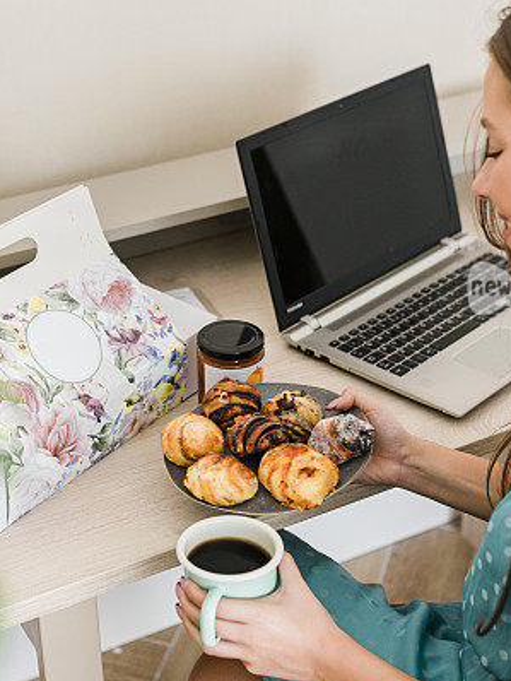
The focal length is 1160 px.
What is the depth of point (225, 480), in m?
1.094
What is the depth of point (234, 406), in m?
1.168
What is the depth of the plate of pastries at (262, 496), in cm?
113.2
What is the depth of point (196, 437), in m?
1.134
